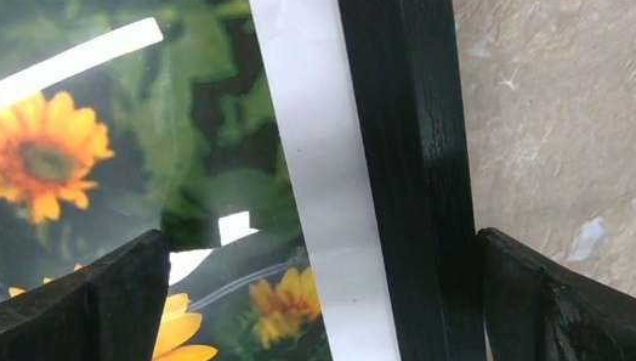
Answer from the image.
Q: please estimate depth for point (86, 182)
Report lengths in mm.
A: 150mm or so.
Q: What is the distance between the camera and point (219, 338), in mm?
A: I'd say 169mm.
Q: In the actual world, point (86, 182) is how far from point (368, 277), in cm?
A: Close to 8.7cm.
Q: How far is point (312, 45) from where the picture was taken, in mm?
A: It's about 138mm away.
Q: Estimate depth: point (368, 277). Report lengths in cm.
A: The camera is 16.1cm from point (368, 277).
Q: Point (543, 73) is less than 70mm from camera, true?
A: no
